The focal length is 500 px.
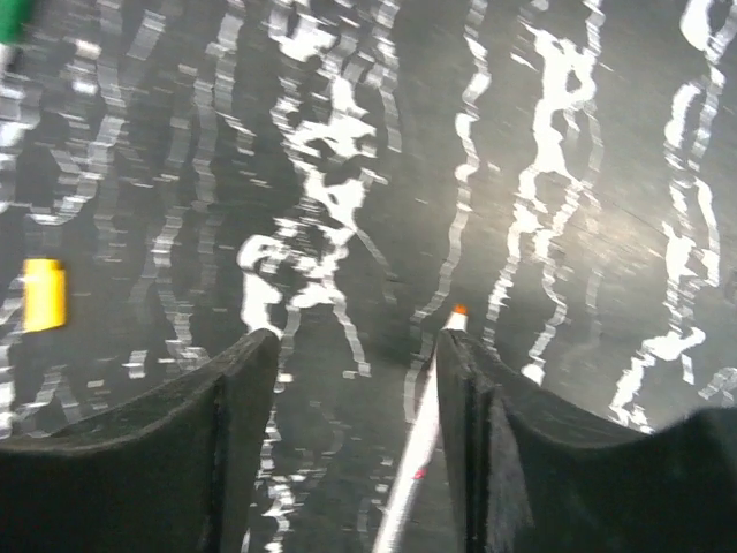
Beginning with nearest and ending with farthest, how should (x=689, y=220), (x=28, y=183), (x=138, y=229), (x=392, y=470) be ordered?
1. (x=689, y=220)
2. (x=392, y=470)
3. (x=138, y=229)
4. (x=28, y=183)

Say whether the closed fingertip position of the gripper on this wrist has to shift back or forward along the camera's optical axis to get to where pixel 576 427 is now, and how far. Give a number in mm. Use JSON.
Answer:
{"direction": "back", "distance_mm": 76}

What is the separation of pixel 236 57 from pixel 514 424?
0.254 meters

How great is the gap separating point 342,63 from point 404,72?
3.2cm

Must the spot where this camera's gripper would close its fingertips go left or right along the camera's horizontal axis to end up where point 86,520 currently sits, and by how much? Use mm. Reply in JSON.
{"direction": "left", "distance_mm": 28}

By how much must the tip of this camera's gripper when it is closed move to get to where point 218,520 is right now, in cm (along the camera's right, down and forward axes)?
(-2.4, 2.7, -5.7)

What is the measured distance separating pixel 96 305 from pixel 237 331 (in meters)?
0.092

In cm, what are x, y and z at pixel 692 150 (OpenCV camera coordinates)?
(13.8, -5.3, 20.6)

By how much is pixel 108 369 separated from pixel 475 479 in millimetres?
257

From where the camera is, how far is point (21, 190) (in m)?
0.306

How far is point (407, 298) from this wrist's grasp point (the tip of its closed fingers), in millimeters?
94

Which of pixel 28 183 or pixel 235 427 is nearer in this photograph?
pixel 235 427

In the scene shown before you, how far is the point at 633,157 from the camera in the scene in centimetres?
21.3

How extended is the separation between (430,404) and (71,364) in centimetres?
21.2

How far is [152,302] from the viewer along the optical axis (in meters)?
0.280

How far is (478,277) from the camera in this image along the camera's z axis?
231 mm

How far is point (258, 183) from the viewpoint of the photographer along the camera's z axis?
262mm

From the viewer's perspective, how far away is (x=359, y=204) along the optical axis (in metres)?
0.247

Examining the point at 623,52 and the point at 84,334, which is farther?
the point at 84,334

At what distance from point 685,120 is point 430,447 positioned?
0.182 metres

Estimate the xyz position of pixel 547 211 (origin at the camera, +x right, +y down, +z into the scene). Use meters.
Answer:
(0.081, -0.029, 0.223)

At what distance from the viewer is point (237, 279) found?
10.43 inches

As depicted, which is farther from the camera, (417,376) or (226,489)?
(417,376)

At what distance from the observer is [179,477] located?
75 millimetres

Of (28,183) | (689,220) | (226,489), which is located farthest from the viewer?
(28,183)

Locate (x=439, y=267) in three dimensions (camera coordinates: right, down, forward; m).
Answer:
(0.034, -0.004, 0.236)

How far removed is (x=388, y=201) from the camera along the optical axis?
0.796ft
